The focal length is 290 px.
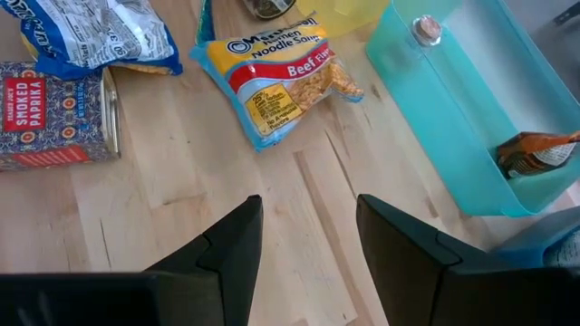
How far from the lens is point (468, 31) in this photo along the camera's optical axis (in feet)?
1.35

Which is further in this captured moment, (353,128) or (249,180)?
(353,128)

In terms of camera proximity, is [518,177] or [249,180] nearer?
[249,180]

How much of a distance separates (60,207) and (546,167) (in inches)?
18.22

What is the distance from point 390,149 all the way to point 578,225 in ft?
0.60

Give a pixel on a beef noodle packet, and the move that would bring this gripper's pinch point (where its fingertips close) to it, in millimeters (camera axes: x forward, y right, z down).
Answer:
[282, 77], offset (143, -16, -89)

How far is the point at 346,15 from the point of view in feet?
1.11

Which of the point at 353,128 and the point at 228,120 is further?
the point at 353,128

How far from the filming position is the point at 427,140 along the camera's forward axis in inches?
12.85

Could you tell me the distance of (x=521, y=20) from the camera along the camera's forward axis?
225.4 cm

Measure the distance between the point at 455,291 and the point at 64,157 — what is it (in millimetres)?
237

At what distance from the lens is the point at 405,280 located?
7.7 cm

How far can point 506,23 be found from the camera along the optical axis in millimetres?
370

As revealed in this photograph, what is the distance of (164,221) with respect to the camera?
0.23 meters

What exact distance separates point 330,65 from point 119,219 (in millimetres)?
211

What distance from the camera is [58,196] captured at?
0.699ft

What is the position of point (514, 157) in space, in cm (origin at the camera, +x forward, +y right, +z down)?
(33.6, 26.0, -0.4)

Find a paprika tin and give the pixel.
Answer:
(54, 114)

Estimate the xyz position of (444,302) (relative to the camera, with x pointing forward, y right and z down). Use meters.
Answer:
(0.063, 0.034, 0.031)
